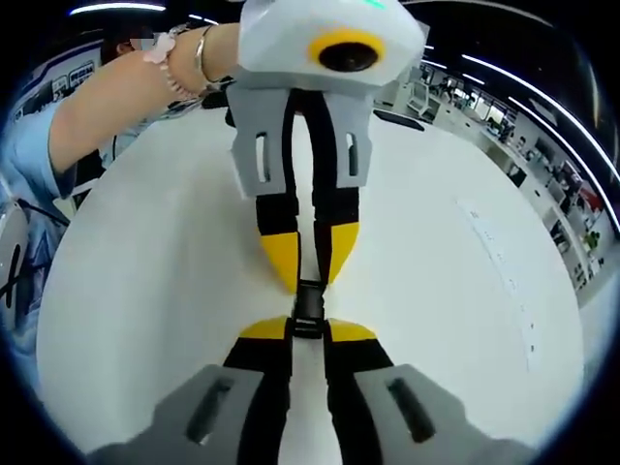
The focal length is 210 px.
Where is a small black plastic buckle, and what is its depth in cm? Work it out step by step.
Pixel: (308, 310)
Edges: (294, 309), (324, 309)
Size in pixels = 324 - 294 = 30 px
Real size ≈ 2.0 cm
Distance from the camera = focal length × real size / size in pixels = 210 × 2.0 / 30 = 14.0 cm
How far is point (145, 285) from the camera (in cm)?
11.7
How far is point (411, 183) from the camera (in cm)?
24.9
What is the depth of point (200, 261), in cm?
14.0
